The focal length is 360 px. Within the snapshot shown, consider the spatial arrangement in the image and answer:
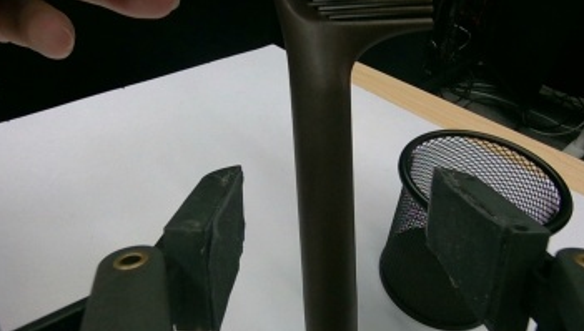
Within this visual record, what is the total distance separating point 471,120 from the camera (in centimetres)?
45.8

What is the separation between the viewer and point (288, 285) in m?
0.252

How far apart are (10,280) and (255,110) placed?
0.904 ft

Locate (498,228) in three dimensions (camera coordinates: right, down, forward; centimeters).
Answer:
(3.9, 1.2, 6.6)

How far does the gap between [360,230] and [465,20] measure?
1815 millimetres

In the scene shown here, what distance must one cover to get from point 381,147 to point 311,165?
0.934 ft

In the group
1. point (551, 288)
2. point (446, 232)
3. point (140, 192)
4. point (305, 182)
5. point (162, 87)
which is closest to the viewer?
point (551, 288)

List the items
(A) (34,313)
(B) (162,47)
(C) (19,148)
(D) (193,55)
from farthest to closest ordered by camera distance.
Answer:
(D) (193,55) > (B) (162,47) > (C) (19,148) > (A) (34,313)

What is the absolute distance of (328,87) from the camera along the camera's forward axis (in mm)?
104

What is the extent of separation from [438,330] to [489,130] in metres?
0.303

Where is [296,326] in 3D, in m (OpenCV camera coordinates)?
(0.003, 0.103, 0.229)

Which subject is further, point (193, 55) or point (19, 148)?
point (193, 55)

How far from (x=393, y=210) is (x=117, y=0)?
0.252 m

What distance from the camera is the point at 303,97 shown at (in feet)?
0.346

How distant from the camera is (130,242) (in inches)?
11.06

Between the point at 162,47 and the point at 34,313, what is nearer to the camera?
the point at 34,313

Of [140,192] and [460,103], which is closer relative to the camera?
[140,192]

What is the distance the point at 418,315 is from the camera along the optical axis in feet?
0.747

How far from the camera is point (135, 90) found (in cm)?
46.6

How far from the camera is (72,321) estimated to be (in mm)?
60

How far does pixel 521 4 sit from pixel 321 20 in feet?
5.626

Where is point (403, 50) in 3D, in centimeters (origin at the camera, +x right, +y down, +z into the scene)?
(44.9, -46.2, 144.1)

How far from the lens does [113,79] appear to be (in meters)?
0.791
